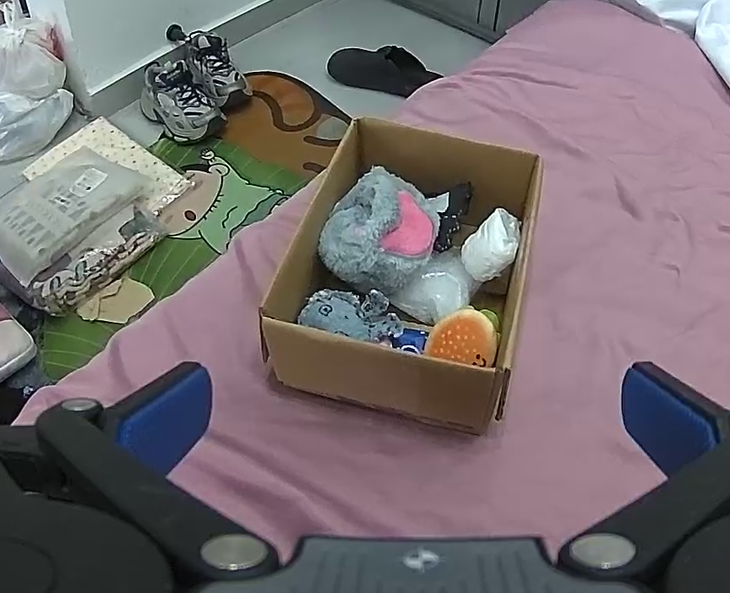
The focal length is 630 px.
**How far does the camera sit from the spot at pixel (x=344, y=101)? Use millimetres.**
1369

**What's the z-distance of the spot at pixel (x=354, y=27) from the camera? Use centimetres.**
157.8

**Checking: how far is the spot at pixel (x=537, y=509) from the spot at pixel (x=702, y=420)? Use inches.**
12.3

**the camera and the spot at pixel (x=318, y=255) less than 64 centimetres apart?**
yes

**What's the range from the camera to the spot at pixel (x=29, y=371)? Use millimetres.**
920

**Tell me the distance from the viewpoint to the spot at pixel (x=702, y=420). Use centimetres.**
9.8

